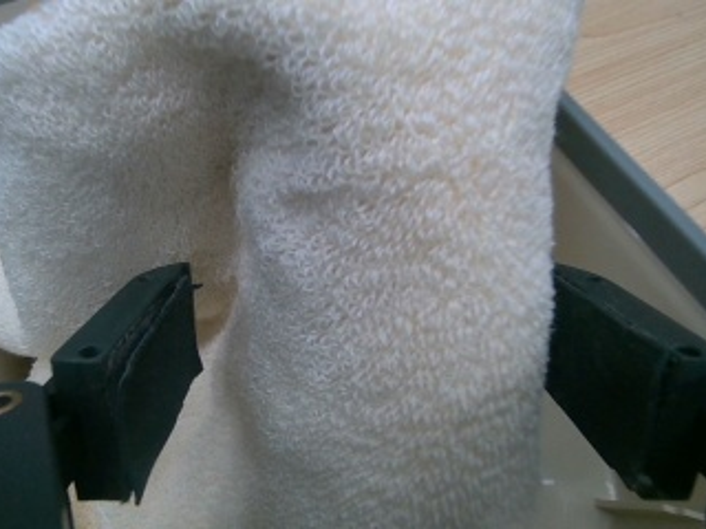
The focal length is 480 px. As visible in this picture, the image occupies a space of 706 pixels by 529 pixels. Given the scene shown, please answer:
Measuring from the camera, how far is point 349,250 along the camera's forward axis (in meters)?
0.072

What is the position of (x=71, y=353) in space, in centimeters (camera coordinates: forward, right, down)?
(6.3, -3.9, 1.2)

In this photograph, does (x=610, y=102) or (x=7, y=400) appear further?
(x=610, y=102)

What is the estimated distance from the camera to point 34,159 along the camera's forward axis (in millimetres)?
84

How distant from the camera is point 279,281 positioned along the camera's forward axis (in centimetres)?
7.9

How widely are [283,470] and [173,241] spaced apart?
47mm

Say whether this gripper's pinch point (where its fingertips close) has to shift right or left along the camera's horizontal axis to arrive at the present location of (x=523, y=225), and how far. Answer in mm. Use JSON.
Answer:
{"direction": "right", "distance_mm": 26}

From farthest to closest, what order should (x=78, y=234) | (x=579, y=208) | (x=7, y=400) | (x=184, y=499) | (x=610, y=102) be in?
(x=610, y=102), (x=579, y=208), (x=184, y=499), (x=78, y=234), (x=7, y=400)

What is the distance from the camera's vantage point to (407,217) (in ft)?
0.228

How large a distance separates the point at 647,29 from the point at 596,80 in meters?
0.052

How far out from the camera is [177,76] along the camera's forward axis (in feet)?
0.243

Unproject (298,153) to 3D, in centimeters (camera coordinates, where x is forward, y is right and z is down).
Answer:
(7.1, -0.8, -1.7)

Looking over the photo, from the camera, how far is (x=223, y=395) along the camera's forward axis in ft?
0.336

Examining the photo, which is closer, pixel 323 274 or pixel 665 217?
pixel 323 274

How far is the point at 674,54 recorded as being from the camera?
0.271m

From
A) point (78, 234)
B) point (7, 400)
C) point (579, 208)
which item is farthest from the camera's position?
point (579, 208)

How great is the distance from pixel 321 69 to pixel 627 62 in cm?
26.5

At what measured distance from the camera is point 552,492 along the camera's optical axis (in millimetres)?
172

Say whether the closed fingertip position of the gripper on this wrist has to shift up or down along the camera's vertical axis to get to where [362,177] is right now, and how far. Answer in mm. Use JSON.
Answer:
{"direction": "up", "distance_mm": 20}

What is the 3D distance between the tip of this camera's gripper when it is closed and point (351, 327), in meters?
0.040

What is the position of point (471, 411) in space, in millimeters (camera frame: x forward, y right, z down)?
(76, 18, 23)

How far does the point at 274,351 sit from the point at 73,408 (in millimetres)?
33

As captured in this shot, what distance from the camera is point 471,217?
71mm

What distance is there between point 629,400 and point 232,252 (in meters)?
0.070

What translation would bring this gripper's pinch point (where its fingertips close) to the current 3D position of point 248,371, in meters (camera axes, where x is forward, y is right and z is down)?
(-0.018, -0.021, 0.014)

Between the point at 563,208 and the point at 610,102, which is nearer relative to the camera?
the point at 563,208

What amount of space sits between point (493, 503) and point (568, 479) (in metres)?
0.113
